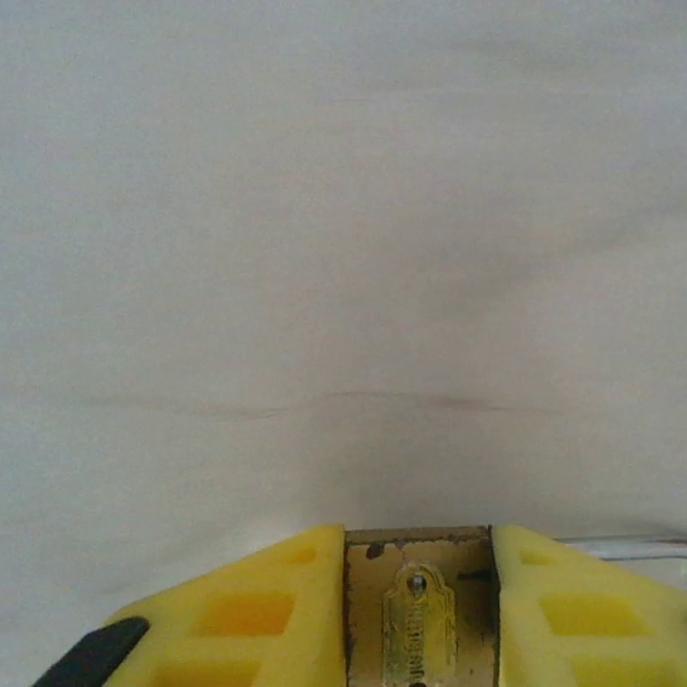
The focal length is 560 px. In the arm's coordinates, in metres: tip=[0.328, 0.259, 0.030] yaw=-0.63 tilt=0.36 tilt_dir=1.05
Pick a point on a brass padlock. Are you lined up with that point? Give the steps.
Brass padlock: at (415, 616)
Spot straight below the gripper: (417, 557)
Gap right in the image: about 0.000 m
Gap up in the image: about -0.002 m
Image right, in the arm's axes = (cos(yaw), sin(yaw)) = (cos(-0.63), sin(-0.63)) = (0.808, -0.589)
Image up, in the arm's axes = (-sin(yaw), cos(yaw)) = (0.589, 0.808)
Move = gap right * image right + gap up * image up = 0.000 * (0.808, -0.589) + (-0.002) * (0.589, 0.808) = (-0.001, -0.002) m
Goal = tip + move = (0.328, 0.259) + (-0.001, -0.002) = (0.327, 0.257) m
Length of the move = sqrt((-0.001)^2 + (-0.002)^2) = 0.002 m
Lined up (within 0.02 m)? 0.002 < 0.02, so yes
